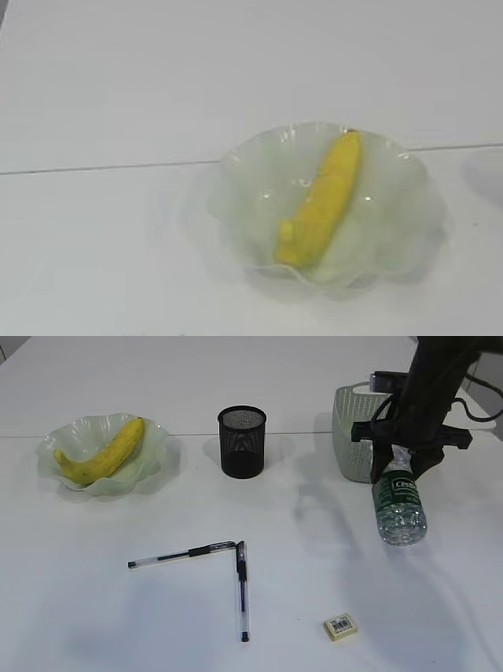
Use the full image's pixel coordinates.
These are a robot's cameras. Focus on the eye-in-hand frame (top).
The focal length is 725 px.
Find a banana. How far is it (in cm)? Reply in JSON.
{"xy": [320, 199], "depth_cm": 70.1}
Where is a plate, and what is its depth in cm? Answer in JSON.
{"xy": [253, 211], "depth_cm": 73.8}
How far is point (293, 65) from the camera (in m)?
0.933
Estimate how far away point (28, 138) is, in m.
0.874
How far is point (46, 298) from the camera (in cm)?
70.0
